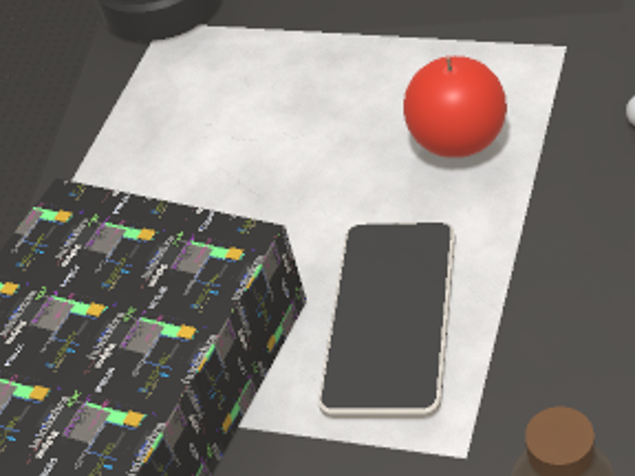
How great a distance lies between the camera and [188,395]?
66.1 cm

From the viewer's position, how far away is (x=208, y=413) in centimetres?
68.6

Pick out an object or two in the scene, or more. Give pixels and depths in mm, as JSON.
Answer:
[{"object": "box", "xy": [91, 362], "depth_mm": 683}, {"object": "phone", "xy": [389, 322], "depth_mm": 744}]

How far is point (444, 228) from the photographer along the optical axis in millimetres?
787

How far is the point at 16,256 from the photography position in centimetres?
74.9

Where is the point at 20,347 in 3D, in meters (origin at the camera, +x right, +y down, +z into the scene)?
(-0.161, 0.060, 0.700)

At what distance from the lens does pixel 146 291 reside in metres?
0.711

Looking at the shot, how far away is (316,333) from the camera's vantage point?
0.759 m

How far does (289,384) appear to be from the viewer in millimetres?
737

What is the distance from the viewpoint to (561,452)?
0.534 m
